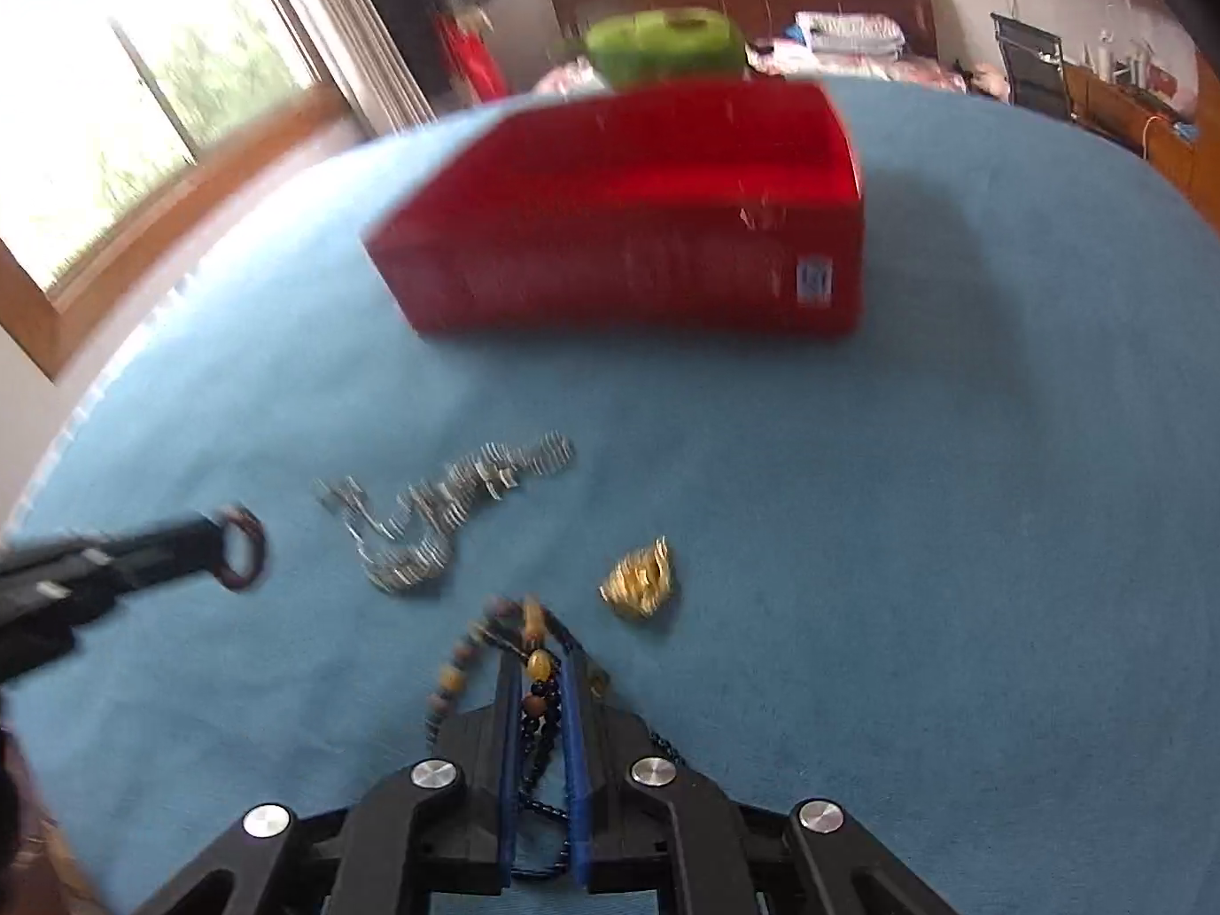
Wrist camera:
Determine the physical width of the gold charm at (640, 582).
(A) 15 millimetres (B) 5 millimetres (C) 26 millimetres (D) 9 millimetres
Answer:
(C)
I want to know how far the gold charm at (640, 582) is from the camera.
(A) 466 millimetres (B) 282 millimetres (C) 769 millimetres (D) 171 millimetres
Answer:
(D)
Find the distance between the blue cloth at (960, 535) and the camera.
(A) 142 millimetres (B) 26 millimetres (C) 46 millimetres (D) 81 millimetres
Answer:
(A)
